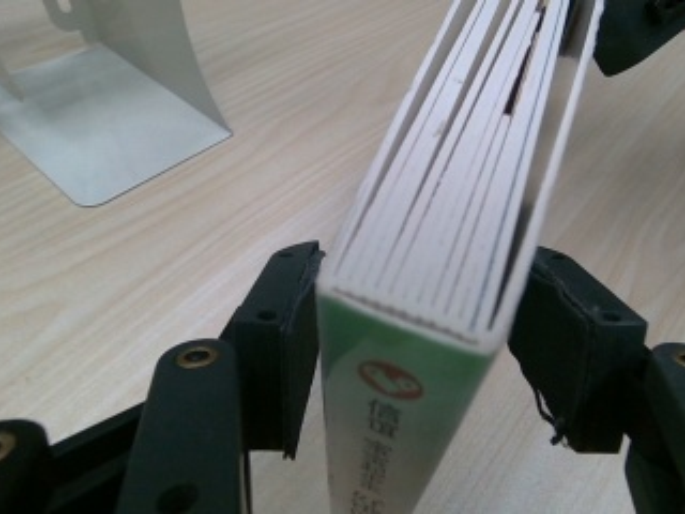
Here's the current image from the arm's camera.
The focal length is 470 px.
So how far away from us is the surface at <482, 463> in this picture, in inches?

It's roughly 6.0 inches from the lens.

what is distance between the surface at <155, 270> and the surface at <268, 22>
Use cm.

approx 23.4 centimeters

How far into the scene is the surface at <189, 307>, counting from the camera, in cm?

Approximately 19.0 centimeters.

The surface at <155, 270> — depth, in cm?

20.1 centimeters.

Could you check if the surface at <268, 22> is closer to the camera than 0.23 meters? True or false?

False.

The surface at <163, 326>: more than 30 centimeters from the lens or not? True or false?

False.

